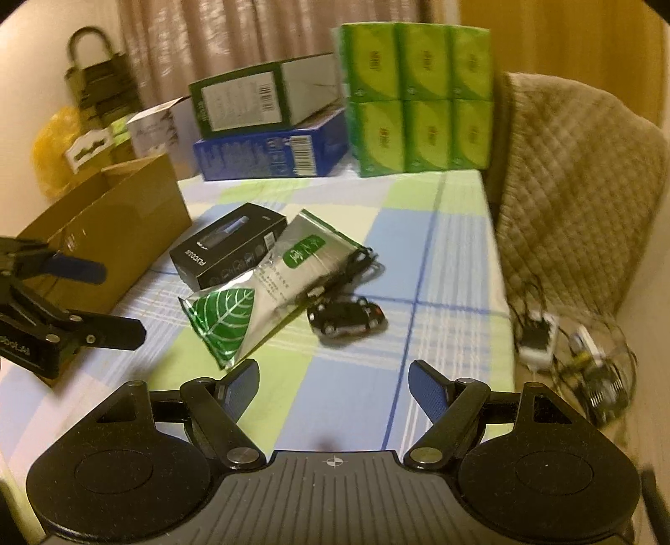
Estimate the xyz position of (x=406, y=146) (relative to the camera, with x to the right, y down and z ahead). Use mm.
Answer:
(119, -236, 469)

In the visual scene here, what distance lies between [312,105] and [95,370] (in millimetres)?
558

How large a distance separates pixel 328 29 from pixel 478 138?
1.158 meters

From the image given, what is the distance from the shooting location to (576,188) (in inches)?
18.38

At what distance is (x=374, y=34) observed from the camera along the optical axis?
0.343 metres

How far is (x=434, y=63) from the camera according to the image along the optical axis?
371 mm

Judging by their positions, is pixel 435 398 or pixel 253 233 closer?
pixel 435 398

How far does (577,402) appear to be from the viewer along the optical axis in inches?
17.96

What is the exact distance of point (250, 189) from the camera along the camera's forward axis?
51.5 centimetres

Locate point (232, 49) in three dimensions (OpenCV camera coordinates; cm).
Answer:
(-53.1, -125.4, 121.1)

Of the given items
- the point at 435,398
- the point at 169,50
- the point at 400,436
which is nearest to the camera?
the point at 435,398

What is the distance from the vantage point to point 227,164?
0.553m

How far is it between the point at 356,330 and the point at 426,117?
37.8 centimetres

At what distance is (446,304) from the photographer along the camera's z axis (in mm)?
284

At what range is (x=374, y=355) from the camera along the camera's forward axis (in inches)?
10.02

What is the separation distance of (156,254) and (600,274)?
900 mm

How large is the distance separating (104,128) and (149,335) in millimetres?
1876

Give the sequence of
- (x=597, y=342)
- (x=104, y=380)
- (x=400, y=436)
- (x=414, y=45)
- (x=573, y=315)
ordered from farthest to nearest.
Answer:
(x=573, y=315), (x=597, y=342), (x=414, y=45), (x=104, y=380), (x=400, y=436)

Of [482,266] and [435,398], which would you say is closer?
[435,398]

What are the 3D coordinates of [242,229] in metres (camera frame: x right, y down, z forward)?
(-0.104, -0.068, 0.341)

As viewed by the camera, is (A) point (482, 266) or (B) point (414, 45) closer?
(A) point (482, 266)

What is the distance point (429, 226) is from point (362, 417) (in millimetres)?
259

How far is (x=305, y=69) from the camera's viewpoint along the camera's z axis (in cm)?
46.5
